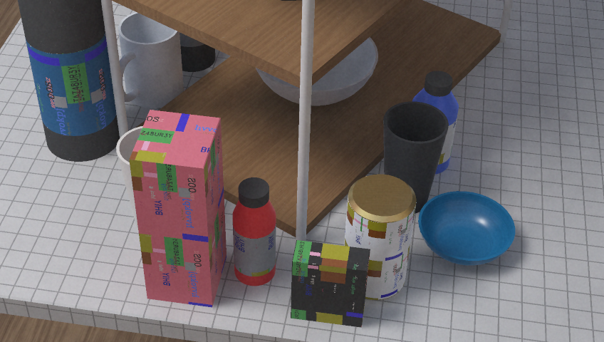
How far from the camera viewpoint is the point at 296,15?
3.274 ft

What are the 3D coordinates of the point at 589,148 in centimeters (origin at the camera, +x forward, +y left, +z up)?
(119.2, -34.7, 2.7)

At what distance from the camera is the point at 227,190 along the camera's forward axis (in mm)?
1105

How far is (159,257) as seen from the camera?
0.96 metres

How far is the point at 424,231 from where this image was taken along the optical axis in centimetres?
105.9

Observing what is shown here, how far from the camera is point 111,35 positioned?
1.06m

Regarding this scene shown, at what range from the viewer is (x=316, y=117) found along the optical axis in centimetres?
120.1

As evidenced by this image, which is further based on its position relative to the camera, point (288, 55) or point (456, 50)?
point (456, 50)

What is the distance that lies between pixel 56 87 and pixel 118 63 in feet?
0.24

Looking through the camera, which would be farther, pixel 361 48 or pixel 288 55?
pixel 361 48

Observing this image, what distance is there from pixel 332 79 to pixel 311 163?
15.7cm

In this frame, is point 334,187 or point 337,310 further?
point 334,187

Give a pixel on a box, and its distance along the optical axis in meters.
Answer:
(180, 206), 0.905 meters

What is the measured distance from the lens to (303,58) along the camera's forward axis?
89.9 cm

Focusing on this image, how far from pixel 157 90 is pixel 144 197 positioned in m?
0.33

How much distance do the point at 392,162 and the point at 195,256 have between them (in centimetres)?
24.3

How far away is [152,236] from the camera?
93.9 centimetres

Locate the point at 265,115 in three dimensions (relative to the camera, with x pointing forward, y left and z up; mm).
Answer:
(1203, 45, 68)
